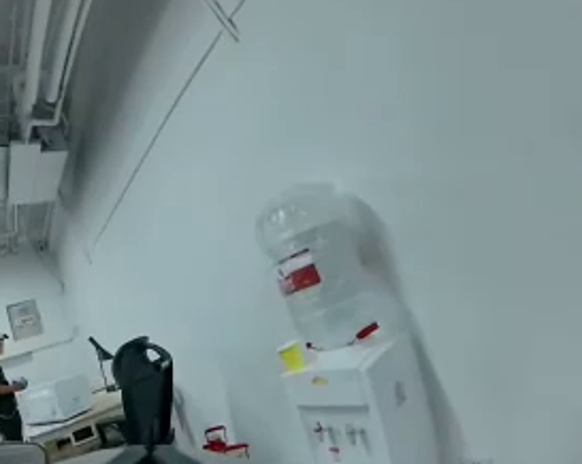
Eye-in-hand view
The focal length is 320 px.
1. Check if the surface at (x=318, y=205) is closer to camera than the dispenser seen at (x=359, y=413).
No
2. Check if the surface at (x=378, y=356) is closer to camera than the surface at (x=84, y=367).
Yes
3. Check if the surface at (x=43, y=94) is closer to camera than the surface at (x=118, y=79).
Yes
